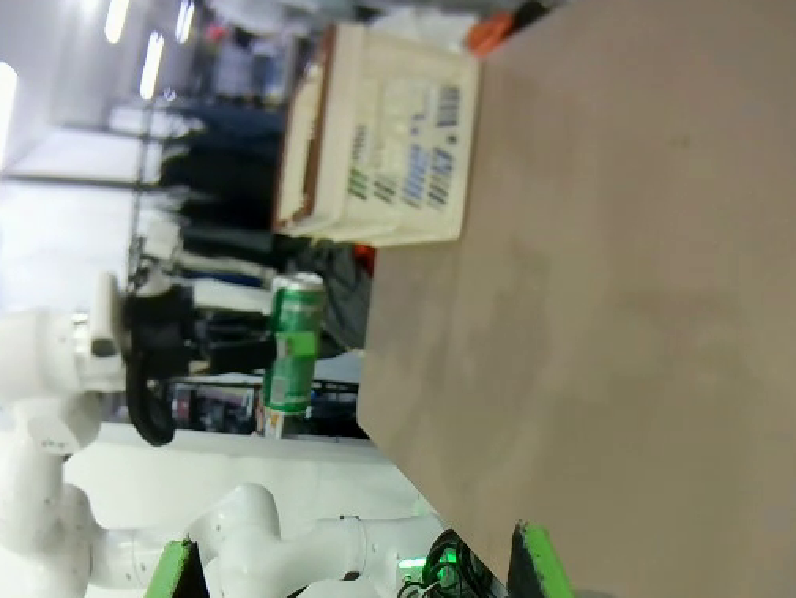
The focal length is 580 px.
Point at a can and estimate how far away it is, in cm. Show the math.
Location: (298, 292)
Edges: (287, 414), (300, 273)
Apparent span = sqrt((300 - 287)**2 + (414 - 273)**2) = 142 px
True span ~ 14.1 cm
Depth = focal length * true span / apparent span = 580 * 14.1 / 142 = 57.6 cm
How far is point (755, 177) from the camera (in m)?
0.285
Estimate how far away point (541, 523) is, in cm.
50.0
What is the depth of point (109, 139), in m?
1.945
